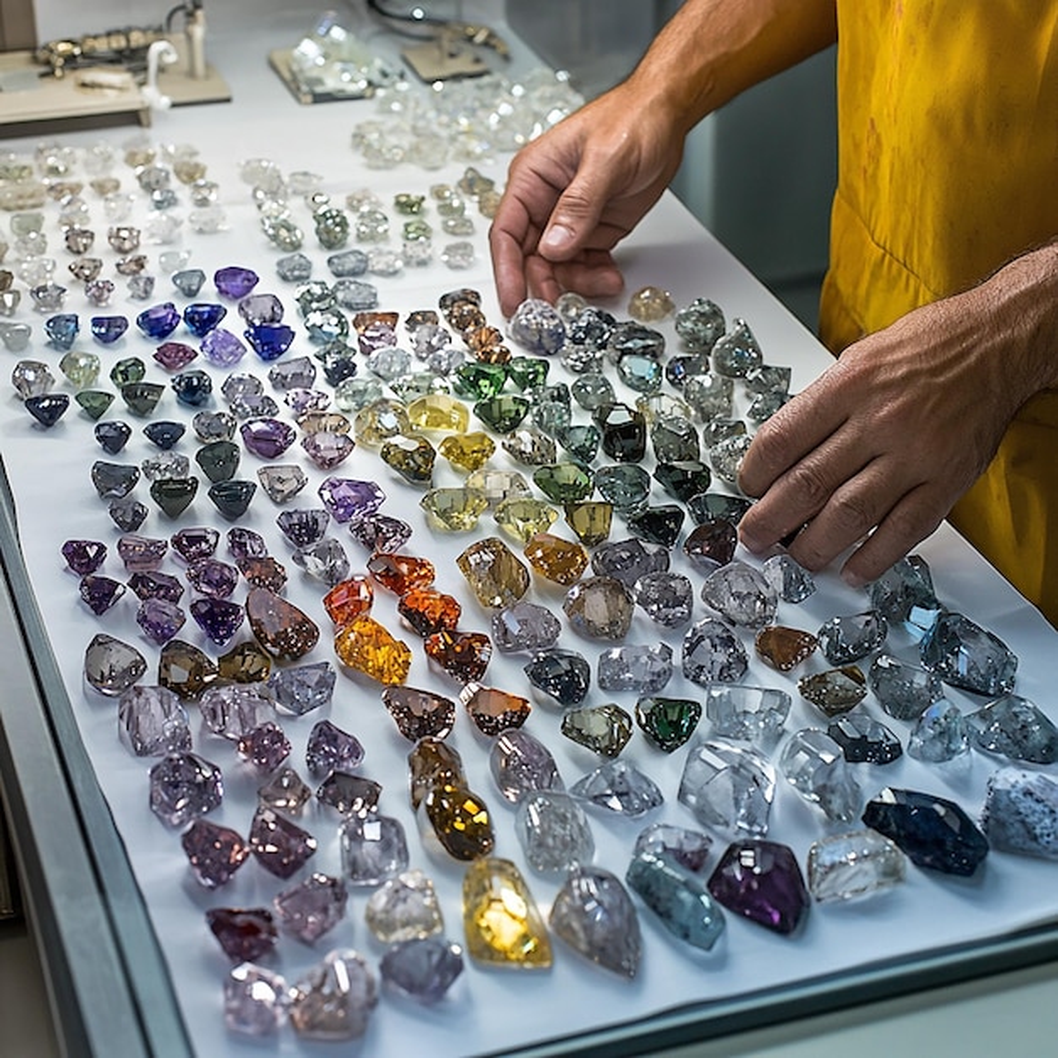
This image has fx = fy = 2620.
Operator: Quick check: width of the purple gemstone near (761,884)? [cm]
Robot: My estimate is 4.4 centimeters.
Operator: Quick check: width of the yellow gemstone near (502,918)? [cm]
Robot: My estimate is 3.2 centimeters.
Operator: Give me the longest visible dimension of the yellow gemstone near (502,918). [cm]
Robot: Estimated 5.0 centimeters.
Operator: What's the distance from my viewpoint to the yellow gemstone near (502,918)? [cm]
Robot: About 110.3 centimeters.
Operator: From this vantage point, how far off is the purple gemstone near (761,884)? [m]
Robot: It's roughly 1.124 meters from the lens.
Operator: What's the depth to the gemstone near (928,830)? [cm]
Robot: Roughly 115.2 centimeters.
